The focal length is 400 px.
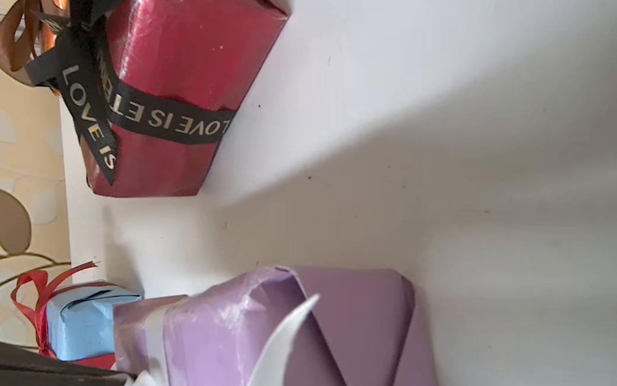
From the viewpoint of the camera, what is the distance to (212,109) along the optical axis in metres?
0.22

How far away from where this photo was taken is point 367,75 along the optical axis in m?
0.17

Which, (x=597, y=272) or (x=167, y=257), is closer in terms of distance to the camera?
(x=597, y=272)

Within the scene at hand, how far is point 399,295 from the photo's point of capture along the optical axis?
14.8 centimetres

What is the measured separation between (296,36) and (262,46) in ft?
0.06

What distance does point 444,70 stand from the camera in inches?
5.90

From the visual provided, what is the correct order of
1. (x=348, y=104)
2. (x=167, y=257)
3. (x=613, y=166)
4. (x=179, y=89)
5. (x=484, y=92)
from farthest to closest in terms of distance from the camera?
(x=167, y=257) > (x=179, y=89) > (x=348, y=104) > (x=484, y=92) > (x=613, y=166)

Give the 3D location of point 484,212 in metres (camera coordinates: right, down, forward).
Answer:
(0.056, 0.007, 0.141)

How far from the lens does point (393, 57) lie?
0.537 ft

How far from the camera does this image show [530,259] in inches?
5.18

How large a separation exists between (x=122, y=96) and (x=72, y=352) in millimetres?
252

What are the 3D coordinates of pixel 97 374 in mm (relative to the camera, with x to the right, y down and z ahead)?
(-106, 85, 177)

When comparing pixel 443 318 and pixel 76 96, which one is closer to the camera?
pixel 443 318

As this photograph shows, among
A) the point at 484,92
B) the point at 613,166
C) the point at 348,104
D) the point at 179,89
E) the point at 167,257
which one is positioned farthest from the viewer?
the point at 167,257

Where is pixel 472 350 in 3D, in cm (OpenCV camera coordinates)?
(5.5, 5.1, 14.3)

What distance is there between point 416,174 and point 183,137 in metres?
0.13

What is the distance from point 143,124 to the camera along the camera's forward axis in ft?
0.67

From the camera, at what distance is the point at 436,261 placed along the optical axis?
0.15 m

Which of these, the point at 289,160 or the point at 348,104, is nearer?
the point at 348,104

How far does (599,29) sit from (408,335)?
0.318 ft

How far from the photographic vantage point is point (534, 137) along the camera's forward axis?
13.1 cm

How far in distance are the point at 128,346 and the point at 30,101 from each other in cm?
73.2
